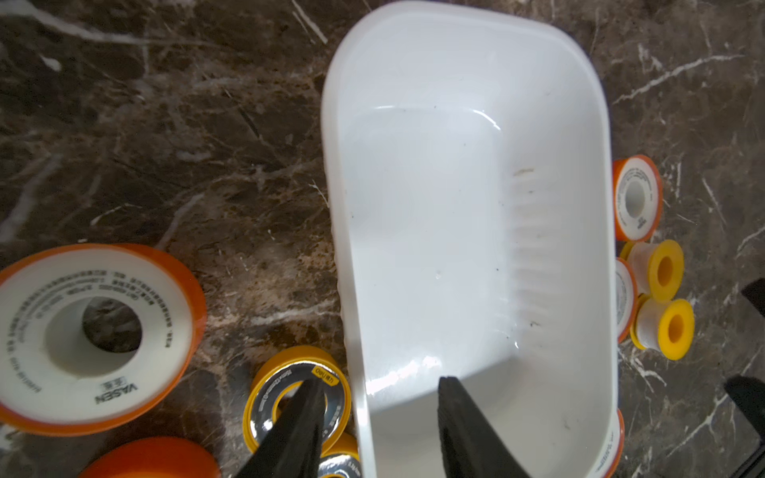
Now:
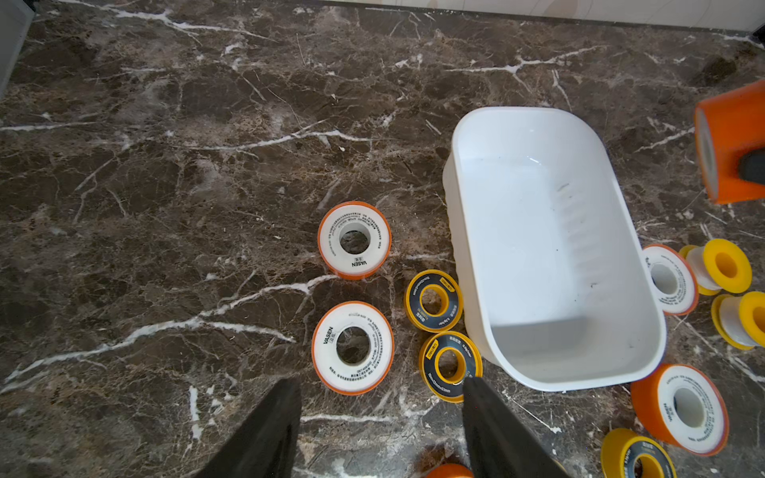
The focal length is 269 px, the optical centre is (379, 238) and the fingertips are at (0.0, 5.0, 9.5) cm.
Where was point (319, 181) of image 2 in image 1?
out of view
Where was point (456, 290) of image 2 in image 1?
[340, 380]
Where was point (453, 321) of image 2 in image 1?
[335, 433]
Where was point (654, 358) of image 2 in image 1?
[599, 456]
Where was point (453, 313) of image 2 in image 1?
[335, 419]
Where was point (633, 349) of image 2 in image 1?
[569, 432]
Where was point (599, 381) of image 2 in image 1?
out of view
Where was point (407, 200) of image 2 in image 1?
[250, 202]
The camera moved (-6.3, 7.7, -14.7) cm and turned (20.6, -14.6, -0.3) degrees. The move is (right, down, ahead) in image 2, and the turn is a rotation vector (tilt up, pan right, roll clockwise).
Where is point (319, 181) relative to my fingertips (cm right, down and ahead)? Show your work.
Same point in image 1: out of view, so can't triangulate
Estimated depth: about 29.9 cm
Right of the camera: about -6.6 cm
Down from the camera: about -5.9 cm
From the fingertips = (right, down, depth) - fingertips = (-6.6, -5.9, 29.9) - (0.0, 5.0, 9.5) = (-6.6, -10.9, 20.4) cm
If I closed now, would that point be between the fingertips? no
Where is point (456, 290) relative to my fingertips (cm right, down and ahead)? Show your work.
Same point in image 1: (340, 380)
Lens distortion: small
With the camera's turn undone = (340, 380) rotated by (-20.6, 14.6, 0.3) degrees = (407, 540)
Parallax in y = 540 - 290 = 250 px
Pixels from centre = 540 - 238 = 302 px
Depth = (focal length * move down - pixels from centre * move ahead) / parallax = (269 * 7.7 - 302 * (-14.7)) / 250 = (2071.3 - (-4439.4)) / 250 = 6510.7 / 250 = 26.0 cm
Right of the camera: about 7.5 cm
Down from the camera: about 4.7 cm
From the fingertips = (right, down, depth) - fingertips = (7.5, 4.7, 26.0) - (0.0, 5.0, 9.5) = (7.5, -0.3, 16.5) cm
If I closed now, would that point be between the fingertips? no
